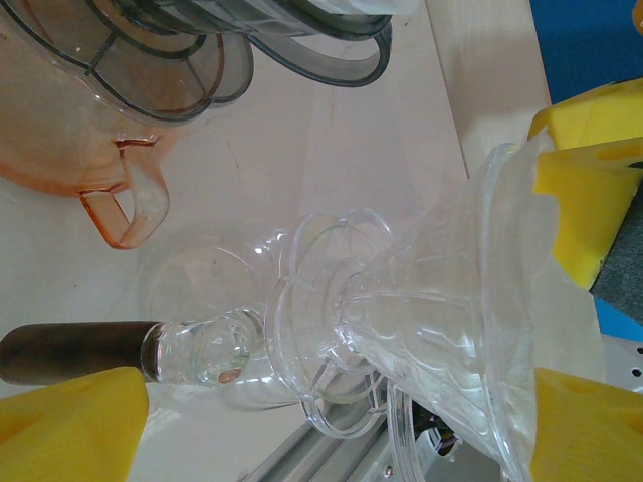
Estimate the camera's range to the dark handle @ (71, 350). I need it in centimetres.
Maybe 13.3 cm.
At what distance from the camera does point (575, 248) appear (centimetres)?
Maybe 10.7 cm.
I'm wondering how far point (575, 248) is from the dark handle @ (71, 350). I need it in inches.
I get 6.3 in.
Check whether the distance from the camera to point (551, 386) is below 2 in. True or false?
false
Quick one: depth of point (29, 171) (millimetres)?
I'd say 172 mm.
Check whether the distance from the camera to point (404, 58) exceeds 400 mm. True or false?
true
